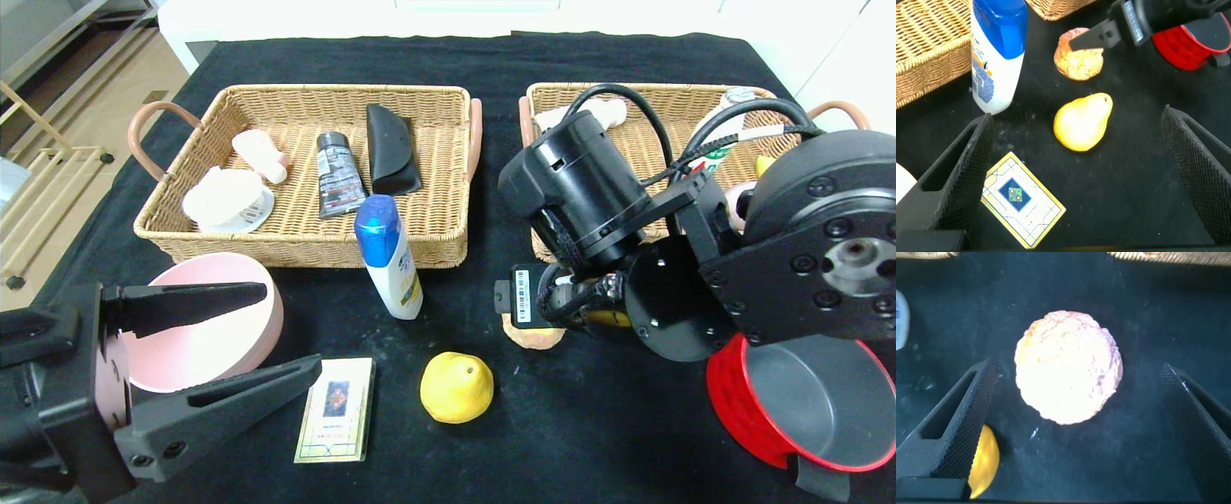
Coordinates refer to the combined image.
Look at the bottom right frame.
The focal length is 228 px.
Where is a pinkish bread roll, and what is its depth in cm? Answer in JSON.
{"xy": [1067, 368], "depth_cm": 13.0}
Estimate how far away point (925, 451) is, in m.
0.073
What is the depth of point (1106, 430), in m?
0.190
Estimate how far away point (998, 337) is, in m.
0.183
